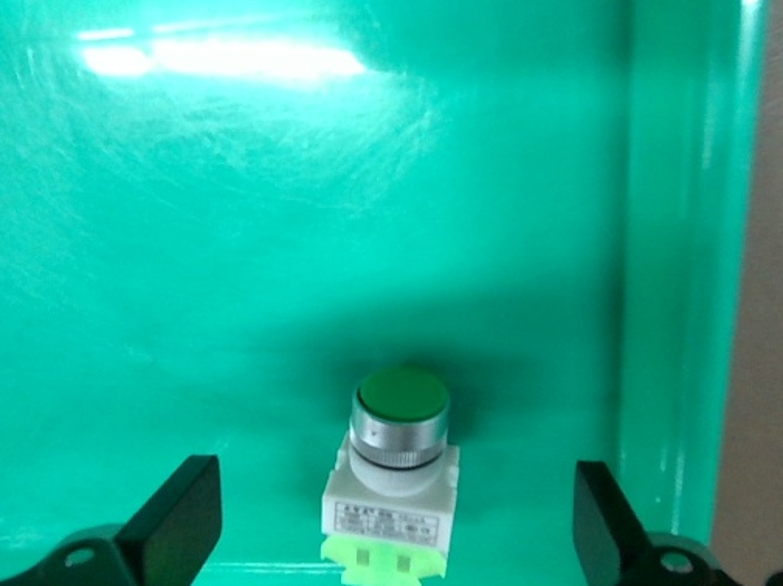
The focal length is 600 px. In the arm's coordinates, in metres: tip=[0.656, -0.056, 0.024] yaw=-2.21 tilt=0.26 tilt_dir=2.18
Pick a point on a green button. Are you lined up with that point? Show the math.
Green button: at (402, 394)
Spot straight below the gripper: (398, 495)
Error right in the picture ~ 0.001 m
Error up in the picture ~ 0.027 m
Picture right, in the arm's axes = (cos(yaw), sin(yaw)) = (cos(-2.21), sin(-2.21)) = (-0.597, -0.803)
Picture up, in the arm's axes = (-sin(yaw), cos(yaw)) = (0.803, -0.597)
Move = error right * picture right + error up * picture up = 0.001 * (-0.597, -0.803) + 0.027 * (0.803, -0.597) = (0.021, -0.017) m
Goal = tip + move = (0.656, -0.056) + (0.021, -0.017) = (0.677, -0.073) m
Distance to move = sqrt(0.021**2 + (-0.017)**2) = 0.027 m
Lined up (within 0.02 m)? 0.027 >= 0.02, so no
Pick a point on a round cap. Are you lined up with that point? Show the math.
Round cap: at (397, 431)
Spot straight below the gripper: (398, 495)
Error right in the picture ~ 0.001 m
Error up in the picture ~ 0.022 m
Picture right, in the arm's axes = (cos(yaw), sin(yaw)) = (cos(-2.21), sin(-2.21)) = (-0.597, -0.803)
Picture up, in the arm's axes = (-sin(yaw), cos(yaw)) = (0.803, -0.597)
Move = error right * picture right + error up * picture up = 0.001 * (-0.597, -0.803) + 0.022 * (0.803, -0.597) = (0.017, -0.014) m
Goal = tip + move = (0.656, -0.056) + (0.017, -0.014) = (0.673, -0.070) m
Distance to move = sqrt(0.017**2 + (-0.014)**2) = 0.022 m
Lined up (within 0.02 m)? 0.022 >= 0.02, so no
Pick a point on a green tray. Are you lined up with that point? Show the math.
Green tray: at (278, 144)
Spot straight below the gripper: (398, 495)
Error right in the picture ~ -0.032 m
Error up in the picture ~ 0.092 m
Picture right, in the arm's axes = (cos(yaw), sin(yaw)) = (cos(-2.21), sin(-2.21)) = (-0.597, -0.803)
Picture up, in the arm's axes = (-sin(yaw), cos(yaw)) = (0.803, -0.597)
Move = error right * picture right + error up * picture up = -0.032 * (-0.597, -0.803) + 0.092 * (0.803, -0.597) = (0.093, -0.029) m
Goal = tip + move = (0.656, -0.056) + (0.093, -0.029) = (0.749, -0.085) m
Distance to move = sqrt(0.093**2 + (-0.029)**2) = 0.097 m
Lined up (within 0.02 m)? 0.097 >= 0.02, so no
